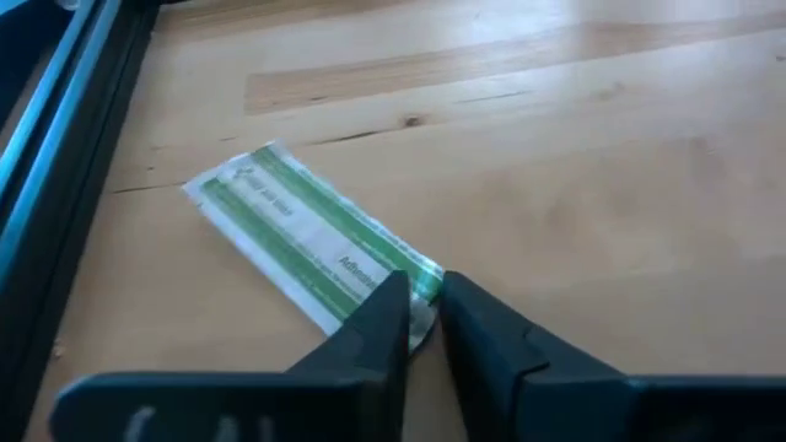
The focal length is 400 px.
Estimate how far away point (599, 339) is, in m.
0.100
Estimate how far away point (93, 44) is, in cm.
14.7
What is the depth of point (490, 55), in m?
0.150
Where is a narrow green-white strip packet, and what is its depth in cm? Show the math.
Position in the image: (321, 247)
Endpoints: (282, 290), (350, 202)
Apparent size = sqrt((350 - 282)^2 + (290 - 202)^2) = 111 px
Physical size: about 3.1 cm
Depth = focal length * physical size / apparent size = 400 * 3.1 / 111 = 11.2 cm
